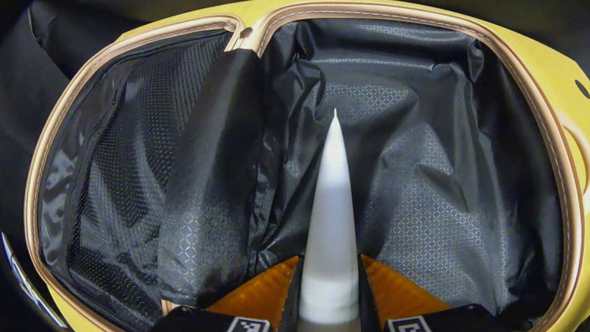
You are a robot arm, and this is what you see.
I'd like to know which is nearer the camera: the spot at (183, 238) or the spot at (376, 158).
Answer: the spot at (183, 238)
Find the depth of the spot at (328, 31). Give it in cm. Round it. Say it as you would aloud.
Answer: sixteen centimetres
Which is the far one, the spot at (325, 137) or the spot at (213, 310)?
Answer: the spot at (325, 137)
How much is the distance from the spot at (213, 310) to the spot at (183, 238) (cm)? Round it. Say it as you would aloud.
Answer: four centimetres
